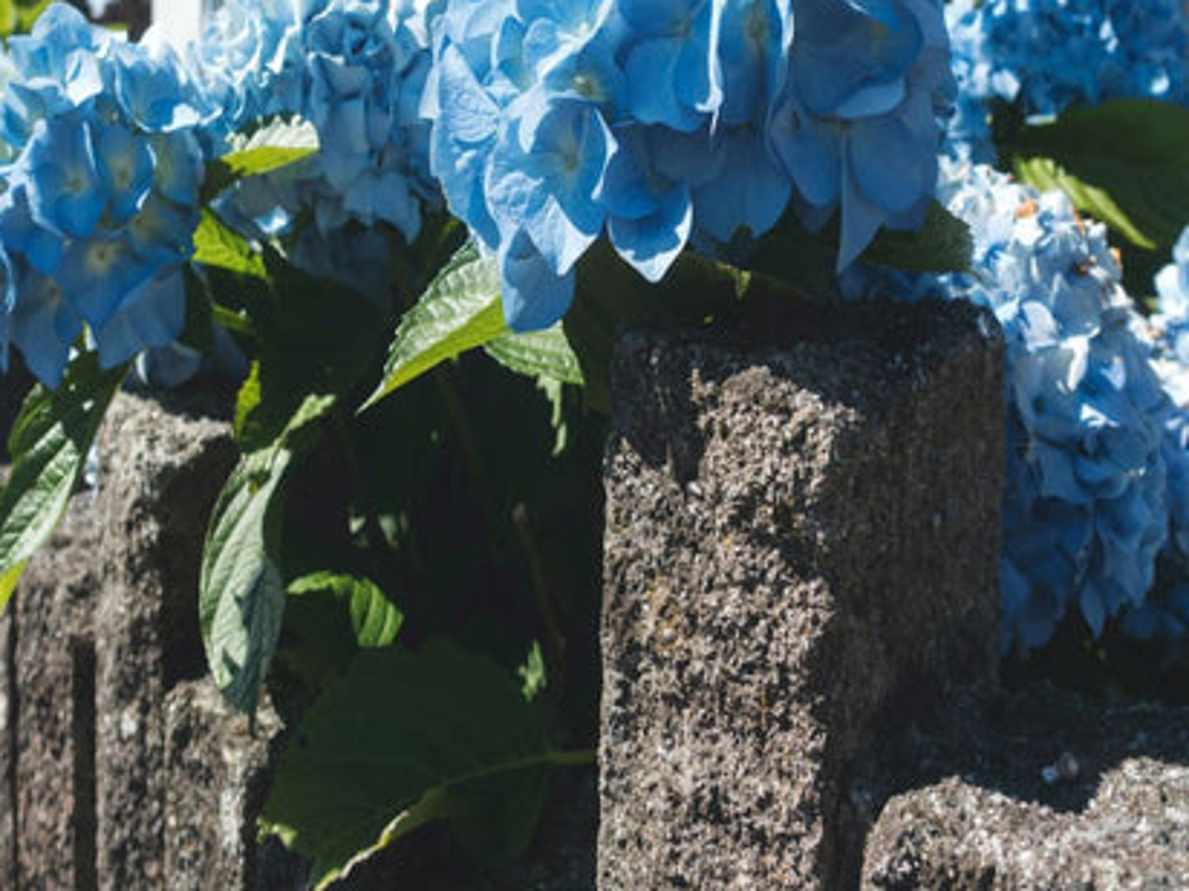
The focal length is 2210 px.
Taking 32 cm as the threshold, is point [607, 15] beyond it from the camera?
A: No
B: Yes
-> B
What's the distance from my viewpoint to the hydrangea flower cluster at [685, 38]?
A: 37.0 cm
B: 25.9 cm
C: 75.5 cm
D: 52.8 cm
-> C
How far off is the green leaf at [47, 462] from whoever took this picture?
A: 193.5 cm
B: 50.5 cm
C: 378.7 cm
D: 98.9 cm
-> D
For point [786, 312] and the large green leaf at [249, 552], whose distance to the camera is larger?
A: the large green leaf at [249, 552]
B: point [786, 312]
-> A
